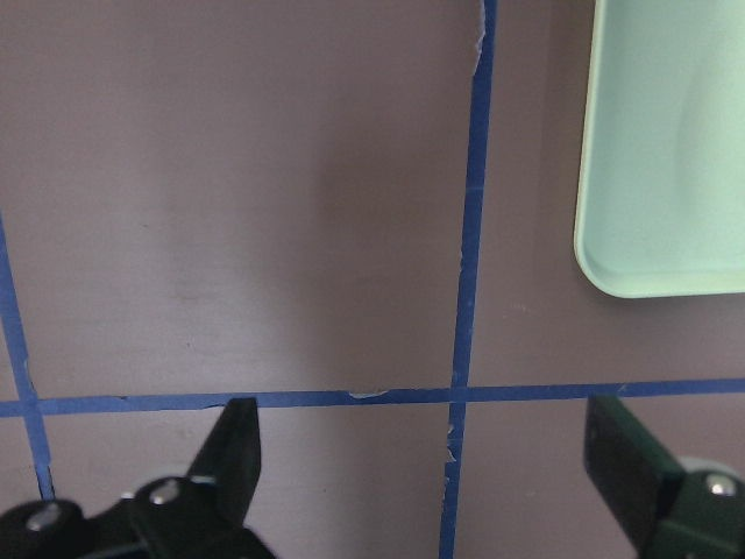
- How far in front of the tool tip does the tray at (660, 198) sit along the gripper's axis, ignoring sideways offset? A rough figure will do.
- around 15 cm
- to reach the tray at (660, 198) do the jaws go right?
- yes
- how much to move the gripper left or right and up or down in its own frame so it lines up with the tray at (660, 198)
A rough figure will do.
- right 13 cm, up 5 cm
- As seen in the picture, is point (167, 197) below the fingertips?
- no
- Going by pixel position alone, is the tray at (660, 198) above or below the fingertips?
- above
